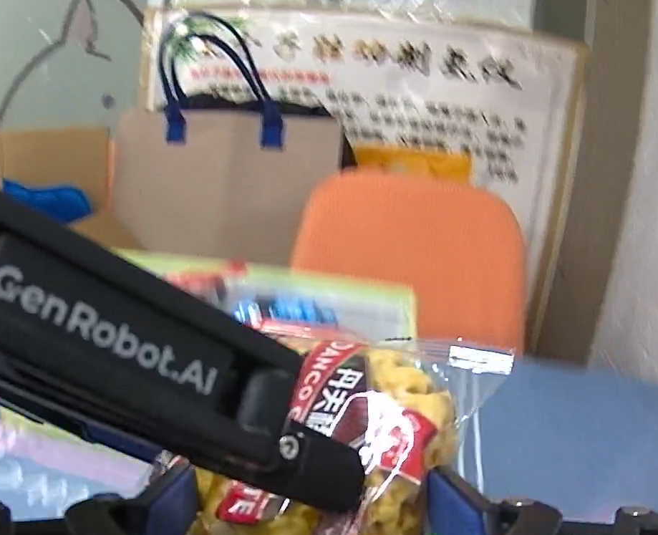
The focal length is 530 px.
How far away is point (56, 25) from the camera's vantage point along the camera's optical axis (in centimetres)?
119.5

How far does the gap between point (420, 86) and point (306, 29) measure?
273mm

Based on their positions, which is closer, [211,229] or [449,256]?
[449,256]

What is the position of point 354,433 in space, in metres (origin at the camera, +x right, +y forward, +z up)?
(0.007, 0.139, -0.044)

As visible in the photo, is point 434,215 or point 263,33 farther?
point 263,33

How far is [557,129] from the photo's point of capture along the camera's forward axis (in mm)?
1031

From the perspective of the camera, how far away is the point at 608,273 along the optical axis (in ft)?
3.51

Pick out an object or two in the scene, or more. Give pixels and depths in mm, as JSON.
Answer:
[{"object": "paper bag", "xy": [228, 170], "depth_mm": 928}]

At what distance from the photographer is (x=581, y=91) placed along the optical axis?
0.99m

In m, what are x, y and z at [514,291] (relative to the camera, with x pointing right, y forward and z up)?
(0.280, 0.773, -0.030)

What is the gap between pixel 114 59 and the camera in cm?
119.8

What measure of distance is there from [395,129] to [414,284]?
17.43 inches

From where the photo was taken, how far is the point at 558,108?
101.5cm

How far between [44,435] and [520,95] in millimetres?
1037

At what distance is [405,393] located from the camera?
0.498ft

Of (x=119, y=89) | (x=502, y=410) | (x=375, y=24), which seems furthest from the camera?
(x=119, y=89)

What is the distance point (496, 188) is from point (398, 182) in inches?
14.71

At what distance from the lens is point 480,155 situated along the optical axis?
3.539ft
